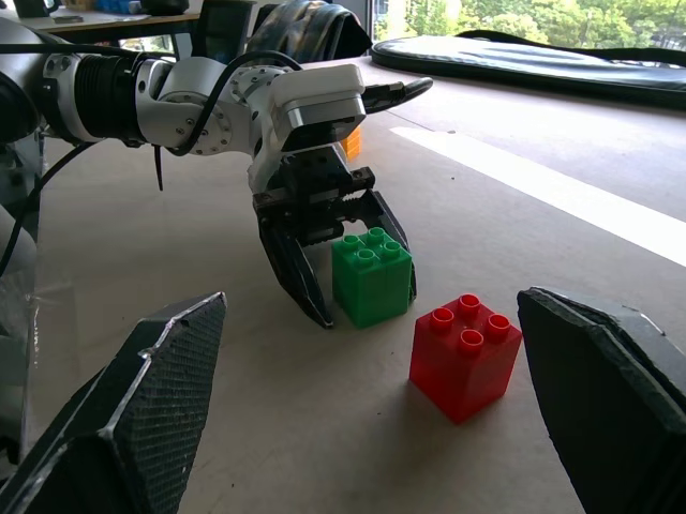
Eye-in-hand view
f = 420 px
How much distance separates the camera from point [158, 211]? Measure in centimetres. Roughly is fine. around 33 centimetres
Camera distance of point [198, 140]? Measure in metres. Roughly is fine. around 0.30 metres
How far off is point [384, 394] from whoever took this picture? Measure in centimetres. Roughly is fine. around 19 centimetres
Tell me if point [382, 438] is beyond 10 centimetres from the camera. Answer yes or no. yes
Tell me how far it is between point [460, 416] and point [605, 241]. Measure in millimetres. around 179 millimetres
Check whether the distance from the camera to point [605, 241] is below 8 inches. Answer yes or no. no
